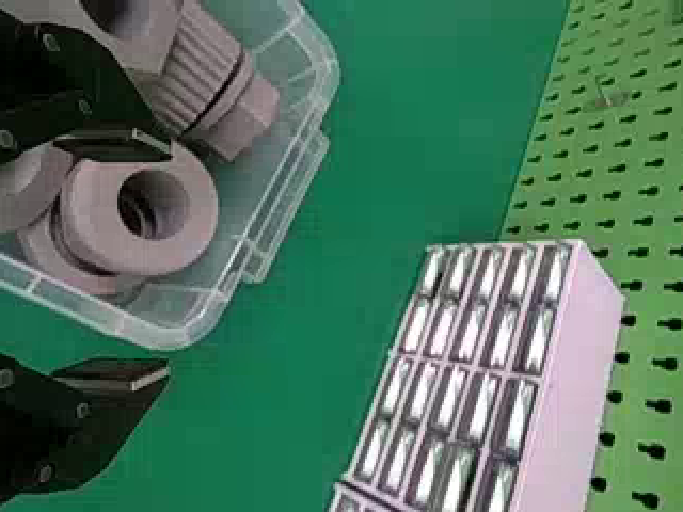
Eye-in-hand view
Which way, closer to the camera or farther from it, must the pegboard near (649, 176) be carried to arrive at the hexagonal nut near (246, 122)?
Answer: Closer.
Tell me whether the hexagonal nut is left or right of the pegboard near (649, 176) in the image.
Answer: Left.
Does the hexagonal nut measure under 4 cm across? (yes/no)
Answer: Yes.
